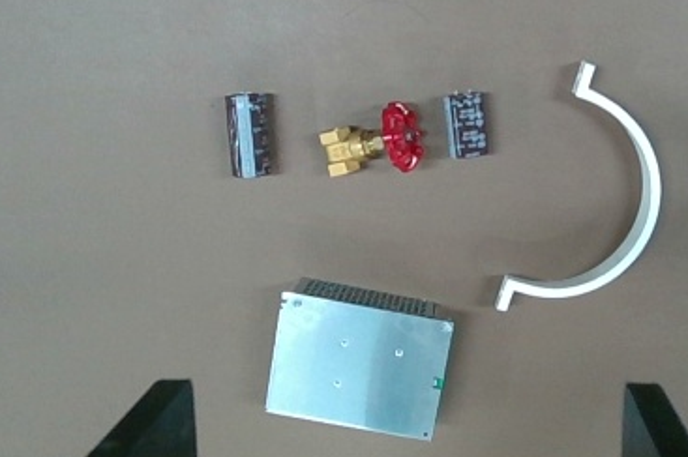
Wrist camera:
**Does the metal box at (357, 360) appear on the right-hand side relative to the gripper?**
No

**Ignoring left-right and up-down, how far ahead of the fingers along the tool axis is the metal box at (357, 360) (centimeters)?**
37 centimeters

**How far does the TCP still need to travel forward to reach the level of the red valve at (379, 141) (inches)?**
15 inches

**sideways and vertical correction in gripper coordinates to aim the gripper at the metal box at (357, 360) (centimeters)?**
Left by 6 centimeters and down by 13 centimeters

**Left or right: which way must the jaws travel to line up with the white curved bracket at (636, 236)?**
Right

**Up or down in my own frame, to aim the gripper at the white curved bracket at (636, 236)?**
Down

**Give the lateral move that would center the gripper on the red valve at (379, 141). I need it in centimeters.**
Left by 5 centimeters

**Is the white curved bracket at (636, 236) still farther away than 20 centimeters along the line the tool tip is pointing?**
Yes

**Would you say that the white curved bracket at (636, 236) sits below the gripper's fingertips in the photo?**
No

